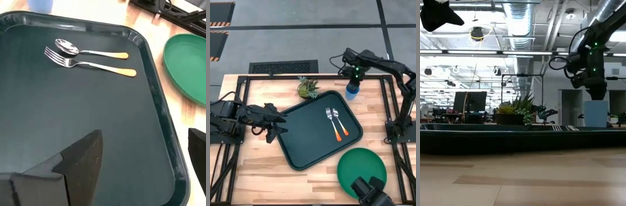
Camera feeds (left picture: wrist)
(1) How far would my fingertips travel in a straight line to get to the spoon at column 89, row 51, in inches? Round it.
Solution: 15
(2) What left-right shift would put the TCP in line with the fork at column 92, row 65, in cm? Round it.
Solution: left: 9
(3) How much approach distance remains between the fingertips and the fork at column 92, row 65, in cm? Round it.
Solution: 33
